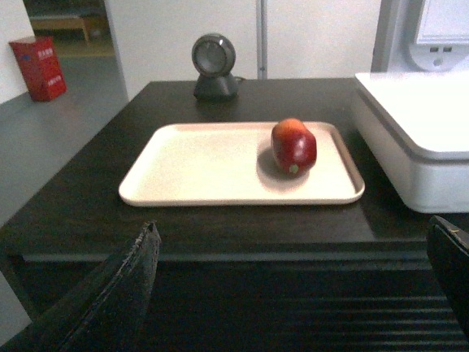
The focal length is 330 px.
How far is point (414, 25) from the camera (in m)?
0.562
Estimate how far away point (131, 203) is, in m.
0.392
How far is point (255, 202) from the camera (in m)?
0.387
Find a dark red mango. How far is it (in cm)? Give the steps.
Pixel: (293, 145)
Endpoints: (273, 151), (316, 142)
Size in pixels = √((316 − 273)² + (151 − 142)²) = 44 px
True size ≈ 5.7 cm
Distance = focal length × true size ÷ size in pixels = 330 × 5.7 ÷ 44 = 42.8 cm
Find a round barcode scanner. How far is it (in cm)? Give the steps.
Pixel: (214, 63)
Endpoints: (212, 33), (216, 99)
Size in pixels = √((216 − 212)² + (99 − 33)²) = 66 px
True size ≈ 13.5 cm
Distance = focal length × true size ÷ size in pixels = 330 × 13.5 ÷ 66 = 67.5 cm
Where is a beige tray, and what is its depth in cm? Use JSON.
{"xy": [206, 169], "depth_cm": 46.1}
